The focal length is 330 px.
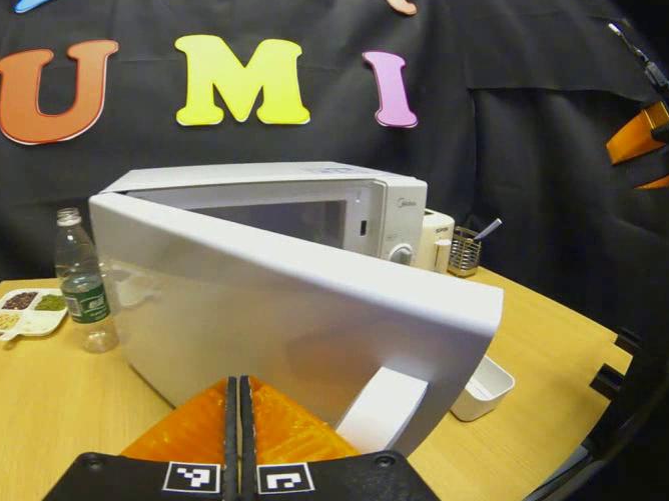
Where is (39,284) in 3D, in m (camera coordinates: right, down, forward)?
(-0.603, 0.091, 0.454)

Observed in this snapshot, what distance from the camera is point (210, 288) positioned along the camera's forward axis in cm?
16.5

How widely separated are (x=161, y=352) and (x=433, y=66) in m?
1.280

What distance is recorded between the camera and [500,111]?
99.8 cm

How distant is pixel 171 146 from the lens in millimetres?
665

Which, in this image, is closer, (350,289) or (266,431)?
(266,431)

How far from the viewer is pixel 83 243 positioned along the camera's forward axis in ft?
1.028

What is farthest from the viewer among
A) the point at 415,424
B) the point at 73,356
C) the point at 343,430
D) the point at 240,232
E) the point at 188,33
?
the point at 188,33

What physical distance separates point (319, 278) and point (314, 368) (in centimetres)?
5.2

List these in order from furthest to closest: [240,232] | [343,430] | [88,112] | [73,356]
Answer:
[88,112] → [73,356] → [240,232] → [343,430]

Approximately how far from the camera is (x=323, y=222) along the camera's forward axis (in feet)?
1.599

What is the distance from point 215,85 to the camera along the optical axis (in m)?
0.687

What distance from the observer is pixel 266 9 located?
0.681m

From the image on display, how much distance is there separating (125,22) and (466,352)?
0.971m

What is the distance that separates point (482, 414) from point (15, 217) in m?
0.975

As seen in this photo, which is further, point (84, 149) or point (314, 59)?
point (314, 59)

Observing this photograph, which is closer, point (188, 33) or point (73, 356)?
point (73, 356)

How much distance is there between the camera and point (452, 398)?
4.52 inches

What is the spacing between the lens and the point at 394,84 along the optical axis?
92.3cm

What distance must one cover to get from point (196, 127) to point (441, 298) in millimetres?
777

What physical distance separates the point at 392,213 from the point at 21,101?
0.847 m

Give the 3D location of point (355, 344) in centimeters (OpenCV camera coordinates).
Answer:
(1.0, 4.4, 12.8)

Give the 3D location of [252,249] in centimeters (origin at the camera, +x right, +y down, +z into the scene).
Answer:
(-3.8, 0.0, 14.5)
